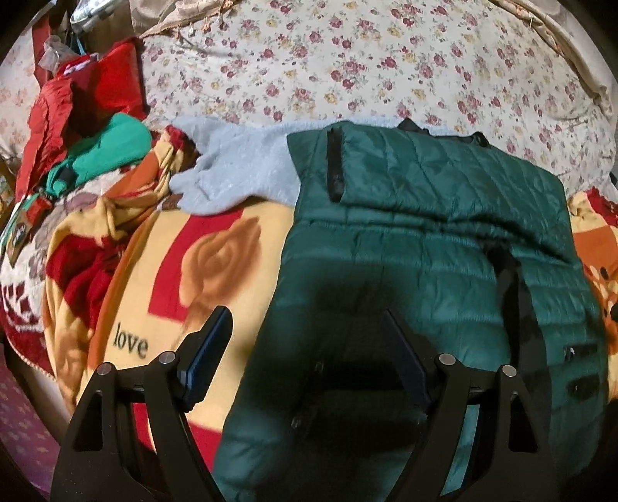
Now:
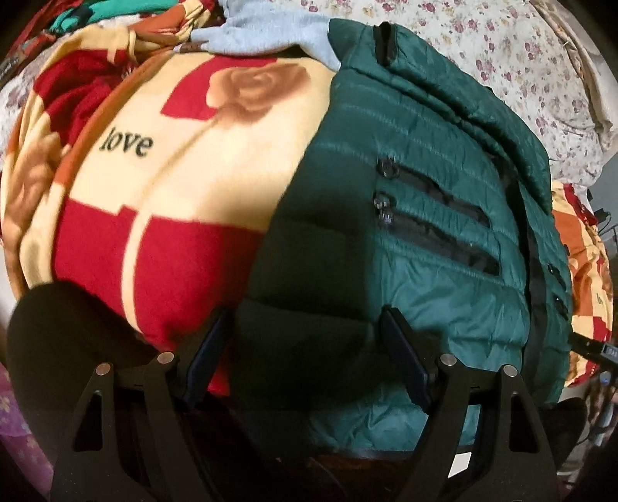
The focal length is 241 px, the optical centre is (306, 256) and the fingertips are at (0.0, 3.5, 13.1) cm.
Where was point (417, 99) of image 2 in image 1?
[383, 224]
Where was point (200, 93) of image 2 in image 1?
[175, 285]
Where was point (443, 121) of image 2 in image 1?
[420, 236]
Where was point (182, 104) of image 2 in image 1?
[163, 299]
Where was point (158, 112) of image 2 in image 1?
[146, 310]
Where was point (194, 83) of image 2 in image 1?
[171, 268]
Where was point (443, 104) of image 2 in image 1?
[414, 218]
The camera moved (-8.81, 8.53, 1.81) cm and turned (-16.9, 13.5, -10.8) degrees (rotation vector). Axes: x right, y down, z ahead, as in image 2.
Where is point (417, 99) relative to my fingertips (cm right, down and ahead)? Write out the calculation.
In image 1: (383, 224)
Lens distortion: too large to triangulate
Depth ≈ 19.1 cm
Right of the camera ≈ 11.5 cm
Down from the camera ≈ -16.3 cm
From the fingertips = (right, down, depth) - fingertips = (11.5, -16.3, 19.1) - (0.0, 3.5, 13.1) = (11.5, -19.8, 6.0) cm
Between the fingers? no
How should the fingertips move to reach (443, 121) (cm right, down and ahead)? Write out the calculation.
In image 1: (420, 236)
Lens distortion: too large to triangulate
Depth ≈ 19.7 cm
Right of the camera ≈ 14.8 cm
Down from the camera ≈ -14.6 cm
From the fingertips = (right, down, depth) - fingertips = (14.8, -14.6, 19.7) - (0.0, 3.5, 13.1) = (14.8, -18.1, 6.6) cm
Between the fingers? no
